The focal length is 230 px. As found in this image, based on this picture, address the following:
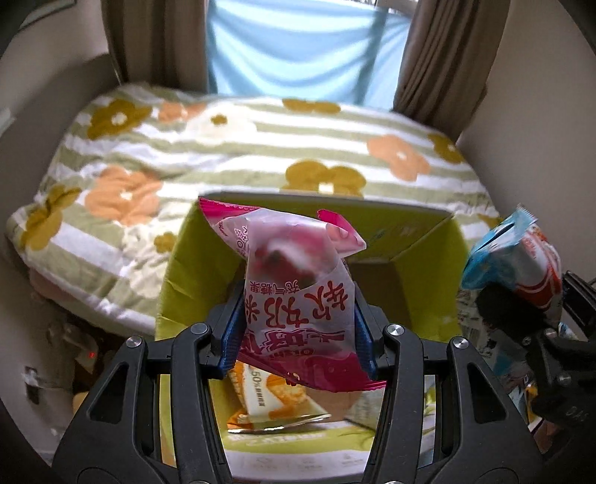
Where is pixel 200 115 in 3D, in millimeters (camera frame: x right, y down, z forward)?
(-441, -515, 882)

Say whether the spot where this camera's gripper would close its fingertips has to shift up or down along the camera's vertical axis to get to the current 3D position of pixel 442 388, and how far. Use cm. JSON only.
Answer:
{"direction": "down", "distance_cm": 2.4}

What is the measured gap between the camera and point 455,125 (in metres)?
1.145

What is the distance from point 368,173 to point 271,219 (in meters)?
0.806

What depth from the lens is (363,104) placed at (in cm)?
129.9

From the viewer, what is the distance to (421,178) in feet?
2.825

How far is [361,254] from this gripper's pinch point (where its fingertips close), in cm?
23.0

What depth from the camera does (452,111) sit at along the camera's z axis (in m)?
1.086

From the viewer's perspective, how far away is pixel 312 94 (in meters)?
1.227

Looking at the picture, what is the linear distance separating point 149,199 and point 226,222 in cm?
67.7

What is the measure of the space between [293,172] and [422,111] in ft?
3.449

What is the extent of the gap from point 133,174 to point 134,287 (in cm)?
40.8

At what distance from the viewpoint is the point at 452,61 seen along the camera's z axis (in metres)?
0.834

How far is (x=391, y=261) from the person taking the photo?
35.8cm

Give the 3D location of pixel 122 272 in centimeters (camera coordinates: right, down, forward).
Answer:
(-46.6, 11.6, 47.0)

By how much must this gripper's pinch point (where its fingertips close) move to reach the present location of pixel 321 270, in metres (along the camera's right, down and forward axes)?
(0.010, -0.018, -0.036)

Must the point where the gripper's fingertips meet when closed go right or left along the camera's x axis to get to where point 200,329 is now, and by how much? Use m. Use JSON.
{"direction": "left", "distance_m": 0.036}

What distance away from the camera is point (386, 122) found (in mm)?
1061

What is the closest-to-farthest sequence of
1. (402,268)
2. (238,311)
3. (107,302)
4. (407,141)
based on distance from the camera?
(238,311), (402,268), (107,302), (407,141)

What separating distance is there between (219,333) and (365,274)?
305 millimetres

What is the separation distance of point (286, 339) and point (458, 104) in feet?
5.338

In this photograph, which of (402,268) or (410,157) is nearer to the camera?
(402,268)

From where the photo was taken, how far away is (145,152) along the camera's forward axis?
2.281ft

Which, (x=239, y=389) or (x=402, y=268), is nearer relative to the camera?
(x=239, y=389)

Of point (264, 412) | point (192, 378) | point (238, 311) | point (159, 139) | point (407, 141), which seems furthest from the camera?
point (407, 141)

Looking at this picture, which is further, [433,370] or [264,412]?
[264,412]

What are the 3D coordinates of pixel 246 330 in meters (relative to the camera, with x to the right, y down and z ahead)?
(-0.023, 0.046, 0.094)
